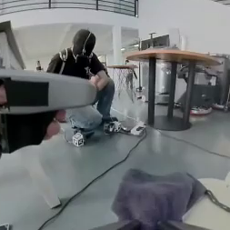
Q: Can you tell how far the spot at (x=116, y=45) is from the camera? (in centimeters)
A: Looks like 516.0 cm.
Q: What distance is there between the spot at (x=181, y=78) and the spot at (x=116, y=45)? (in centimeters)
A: 391.6 cm
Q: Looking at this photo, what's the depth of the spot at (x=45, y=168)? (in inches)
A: Approximately 35.8 in.
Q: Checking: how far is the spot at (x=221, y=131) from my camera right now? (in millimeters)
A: About 1238 mm from the camera.
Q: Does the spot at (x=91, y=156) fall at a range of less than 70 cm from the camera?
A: no
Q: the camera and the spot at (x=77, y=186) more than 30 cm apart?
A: yes
